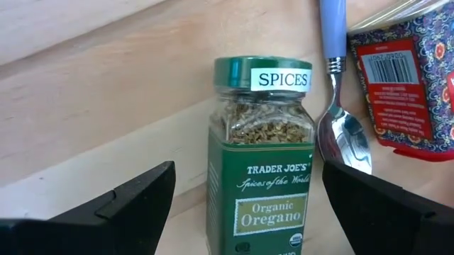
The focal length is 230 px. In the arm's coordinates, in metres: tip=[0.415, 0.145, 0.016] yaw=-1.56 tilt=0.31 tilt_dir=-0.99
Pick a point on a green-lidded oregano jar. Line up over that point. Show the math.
Green-lidded oregano jar: at (262, 163)
Spot straight below the gripper: (250, 169)
Gap right in the picture ≈ -0.002 m
Gap up in the picture ≈ 0.010 m
Picture right, in the arm's axes = (cos(yaw), sin(yaw)) = (cos(-1.56), sin(-1.56)) = (0.011, -1.000)
Picture up, in the arm's axes = (-sin(yaw), cos(yaw)) = (1.000, 0.011)
Move = gap right × picture right + gap up × picture up = -0.002 × (0.011, -1.000) + 0.010 × (1.000, 0.011) = (0.010, 0.002) m
Goal = tip + move = (0.415, 0.145) + (0.010, 0.002) = (0.425, 0.147) m
Distance to move = √(0.010² + 0.002²) = 0.010 m
Lined up before moving (within 0.02 m)? 0.010 < 0.02, so yes
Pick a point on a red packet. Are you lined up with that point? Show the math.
Red packet: at (404, 85)
Spot straight below the gripper: (250, 169)
Gap right in the picture ≈ 0.081 m
Gap up in the picture ≈ 0.040 m
Picture right, in the arm's axes = (cos(yaw), sin(yaw)) = (cos(-1.56), sin(-1.56)) = (0.011, -1.000)
Picture up, in the arm's axes = (-sin(yaw), cos(yaw)) = (1.000, 0.011)
Move = gap right × picture right + gap up × picture up = 0.081 × (0.011, -1.000) + 0.040 × (1.000, 0.011) = (0.041, -0.081) m
Goal = tip + move = (0.415, 0.145) + (0.041, -0.081) = (0.456, 0.064) m
Distance to move = √(0.041² + (-0.081)²) = 0.091 m
Lined up (within 0.02 m)? 0.091 ≥ 0.02, so no
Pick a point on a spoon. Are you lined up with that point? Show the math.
Spoon: at (340, 134)
Spot straight below the gripper: (250, 169)
Gap right in the picture ≈ 0.061 m
Gap up in the picture ≈ 0.011 m
Picture right, in the arm's axes = (cos(yaw), sin(yaw)) = (cos(-1.56), sin(-1.56)) = (0.011, -1.000)
Picture up, in the arm's axes = (-sin(yaw), cos(yaw)) = (1.000, 0.011)
Move = gap right × picture right + gap up × picture up = 0.061 × (0.011, -1.000) + 0.011 × (1.000, 0.011) = (0.012, -0.061) m
Goal = tip + move = (0.415, 0.145) + (0.012, -0.061) = (0.427, 0.084) m
Distance to move = √(0.012² + (-0.061)²) = 0.062 m
Lined up (within 0.02 m)? 0.062 ≥ 0.02, so no
